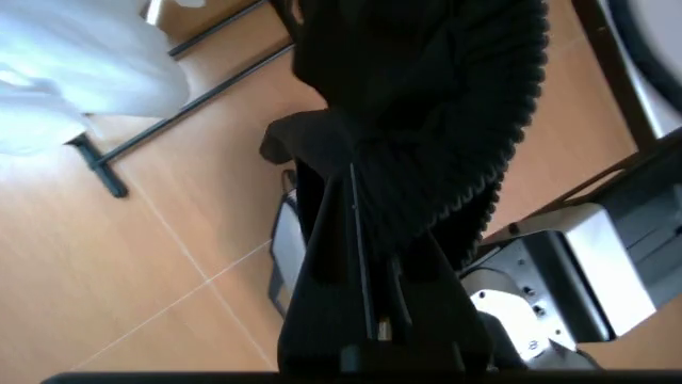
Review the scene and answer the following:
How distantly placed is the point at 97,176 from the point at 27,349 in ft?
2.04

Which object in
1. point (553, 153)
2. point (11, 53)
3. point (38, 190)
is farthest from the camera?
point (553, 153)

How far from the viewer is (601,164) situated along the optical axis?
1.39 m

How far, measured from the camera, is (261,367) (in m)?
1.24

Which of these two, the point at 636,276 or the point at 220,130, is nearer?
the point at 636,276

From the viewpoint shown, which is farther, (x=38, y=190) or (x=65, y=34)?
(x=38, y=190)

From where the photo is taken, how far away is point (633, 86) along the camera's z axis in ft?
4.19

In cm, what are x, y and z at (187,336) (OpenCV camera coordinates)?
(-53.4, 49.5, 119.1)

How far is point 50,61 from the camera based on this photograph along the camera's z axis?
397 millimetres

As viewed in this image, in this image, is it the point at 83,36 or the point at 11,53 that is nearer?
the point at 11,53

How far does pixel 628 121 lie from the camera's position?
4.477ft

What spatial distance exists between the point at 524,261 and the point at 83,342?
137.2 centimetres

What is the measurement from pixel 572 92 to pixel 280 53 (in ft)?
3.66

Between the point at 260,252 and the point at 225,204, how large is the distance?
8.03 inches

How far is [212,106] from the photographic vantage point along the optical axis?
1.12 metres

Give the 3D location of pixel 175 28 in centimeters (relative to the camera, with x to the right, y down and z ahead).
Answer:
(-52.2, -52.1, 107.9)

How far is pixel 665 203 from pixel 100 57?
2.348ft

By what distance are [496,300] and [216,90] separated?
1040 mm

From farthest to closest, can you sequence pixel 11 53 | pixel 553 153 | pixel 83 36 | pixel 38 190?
pixel 553 153, pixel 38 190, pixel 83 36, pixel 11 53

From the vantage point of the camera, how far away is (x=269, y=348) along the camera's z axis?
124.0 cm

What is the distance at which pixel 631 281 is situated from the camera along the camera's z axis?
357 mm

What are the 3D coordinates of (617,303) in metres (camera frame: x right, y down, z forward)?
(0.285, 0.113, 0.355)

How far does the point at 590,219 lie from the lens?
0.34 metres
